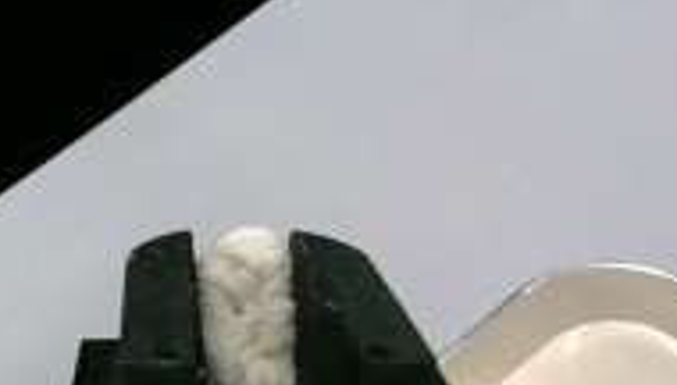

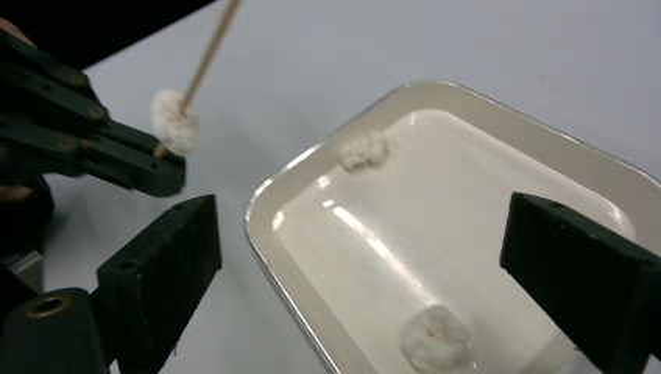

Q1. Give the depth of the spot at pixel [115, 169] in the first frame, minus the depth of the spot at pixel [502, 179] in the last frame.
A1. 27.0 centimeters

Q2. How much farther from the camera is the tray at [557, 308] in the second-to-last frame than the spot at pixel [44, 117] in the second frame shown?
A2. 8.9 centimeters

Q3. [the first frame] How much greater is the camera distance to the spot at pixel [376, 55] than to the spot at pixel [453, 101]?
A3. Approx. 6.0 centimeters

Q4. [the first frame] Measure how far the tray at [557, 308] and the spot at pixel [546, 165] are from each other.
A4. Approx. 8.1 centimeters

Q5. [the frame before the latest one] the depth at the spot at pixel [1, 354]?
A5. Approx. 34.5 centimeters

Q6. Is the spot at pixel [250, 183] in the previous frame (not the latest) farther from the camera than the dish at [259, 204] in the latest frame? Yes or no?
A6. Yes

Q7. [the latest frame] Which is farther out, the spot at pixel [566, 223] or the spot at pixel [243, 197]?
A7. The spot at pixel [243, 197]

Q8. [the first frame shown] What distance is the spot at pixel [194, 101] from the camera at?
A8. Approx. 47.1 centimeters

